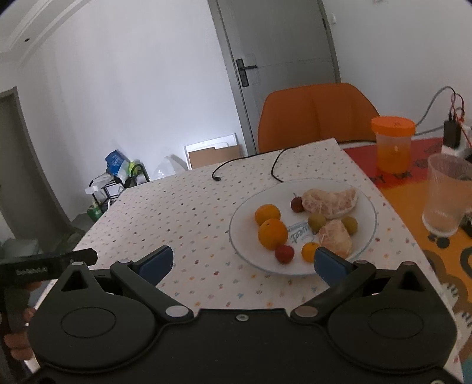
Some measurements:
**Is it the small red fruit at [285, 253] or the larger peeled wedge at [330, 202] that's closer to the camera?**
the small red fruit

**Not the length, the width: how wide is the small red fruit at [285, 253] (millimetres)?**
25 millimetres

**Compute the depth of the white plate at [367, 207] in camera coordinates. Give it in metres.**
The white plate at [367, 207] sits about 0.278 metres away.

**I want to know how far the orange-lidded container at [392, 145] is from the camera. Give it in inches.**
It's 14.2 inches away.

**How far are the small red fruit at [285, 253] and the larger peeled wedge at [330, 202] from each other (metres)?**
They're about 0.112 metres apart.

